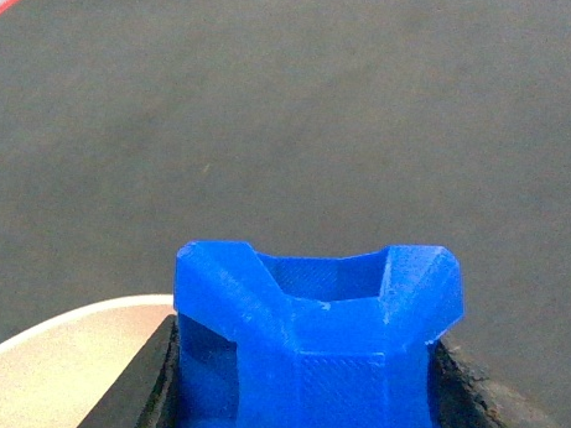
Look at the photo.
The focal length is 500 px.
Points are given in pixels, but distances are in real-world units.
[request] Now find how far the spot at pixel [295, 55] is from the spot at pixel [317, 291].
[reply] roughly 63.7 centimetres
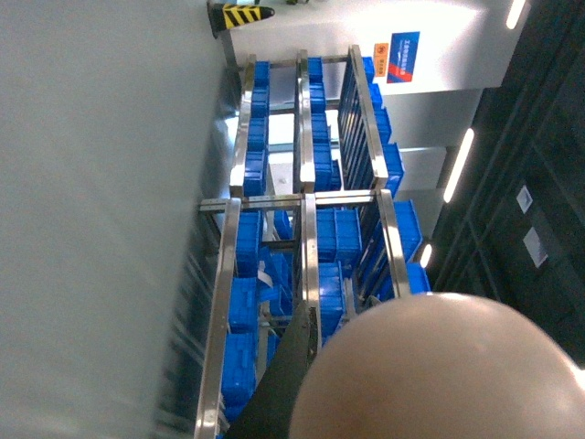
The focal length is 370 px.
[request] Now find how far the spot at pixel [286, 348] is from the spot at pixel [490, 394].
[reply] roughly 5.1 centimetres
